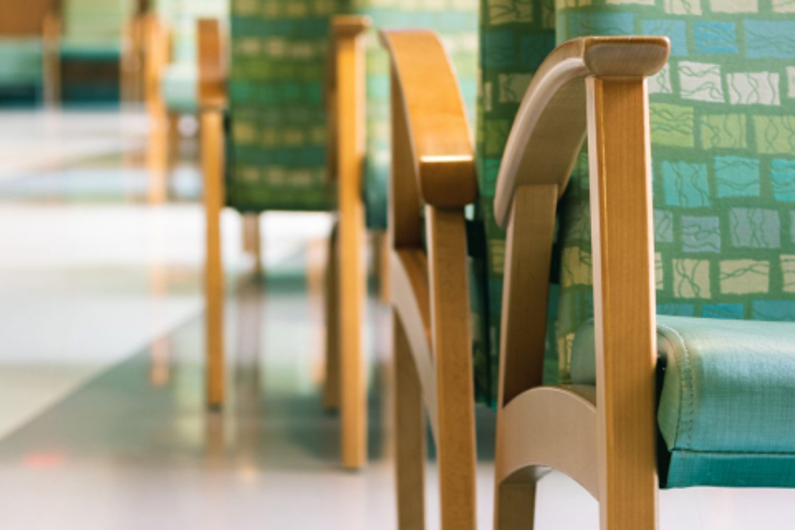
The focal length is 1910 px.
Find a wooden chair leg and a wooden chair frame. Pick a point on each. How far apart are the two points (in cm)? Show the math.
Wooden chair leg: pixel (212, 250), depth ~ 295.7 cm
Wooden chair frame: pixel (348, 237), depth ~ 273.5 cm
Difference in the image plane ~ 21.6 cm
Depth difference = 295.7 - 273.5 = 22.2 cm
Distance = sqrt(difference in the image plane**2 + depth difference**2) = sqrt(21.6**2 + 22.2**2) = 31.0 cm
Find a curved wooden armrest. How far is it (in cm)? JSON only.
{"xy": [567, 110], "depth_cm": 186.6}
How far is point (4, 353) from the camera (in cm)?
327.7
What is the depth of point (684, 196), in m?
1.950
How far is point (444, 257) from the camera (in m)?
2.081
